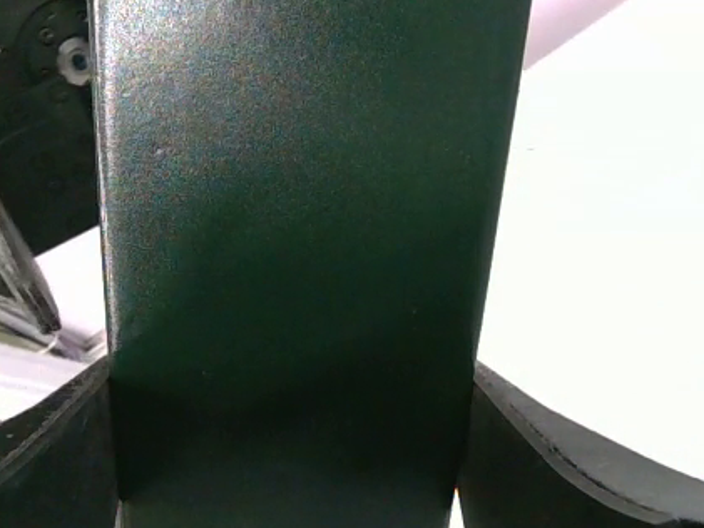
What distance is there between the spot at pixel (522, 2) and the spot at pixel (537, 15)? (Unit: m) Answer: Approximately 0.737 meters
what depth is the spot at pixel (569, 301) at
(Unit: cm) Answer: Approximately 58.5 centimeters
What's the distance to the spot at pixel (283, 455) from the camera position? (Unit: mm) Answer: Approximately 116 millimeters
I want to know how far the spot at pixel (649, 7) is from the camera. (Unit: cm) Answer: Approximately 70.6 centimeters
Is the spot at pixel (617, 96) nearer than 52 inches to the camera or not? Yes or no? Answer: Yes
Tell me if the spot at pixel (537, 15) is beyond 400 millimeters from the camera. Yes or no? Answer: Yes
